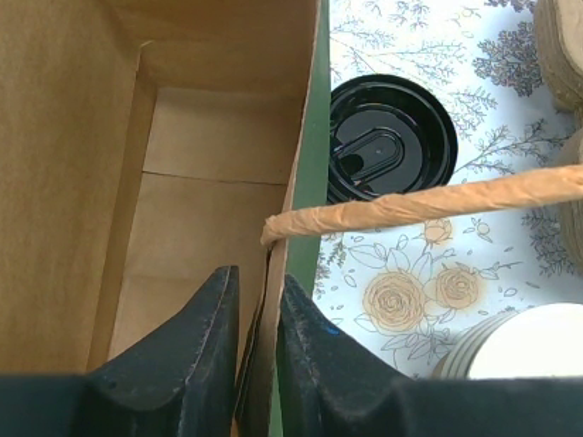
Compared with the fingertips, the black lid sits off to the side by 8.4 cm right.
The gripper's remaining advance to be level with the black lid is 18.8 cm.
